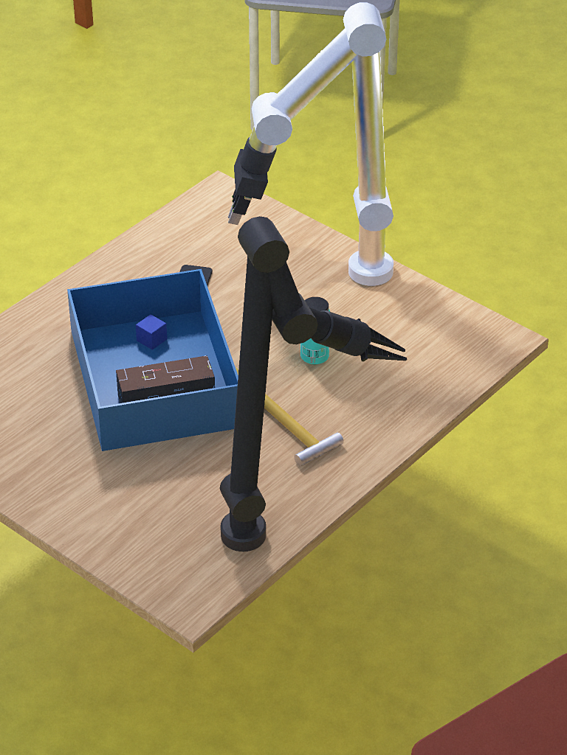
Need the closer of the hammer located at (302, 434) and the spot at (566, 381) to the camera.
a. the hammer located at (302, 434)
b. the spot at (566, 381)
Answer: a.
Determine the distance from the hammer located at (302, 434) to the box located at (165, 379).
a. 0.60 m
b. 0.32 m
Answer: b.
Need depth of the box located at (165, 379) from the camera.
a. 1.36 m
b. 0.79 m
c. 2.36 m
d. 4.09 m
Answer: d.
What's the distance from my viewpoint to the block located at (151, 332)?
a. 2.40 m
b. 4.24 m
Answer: b.
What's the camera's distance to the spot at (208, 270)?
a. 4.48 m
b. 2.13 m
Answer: a.
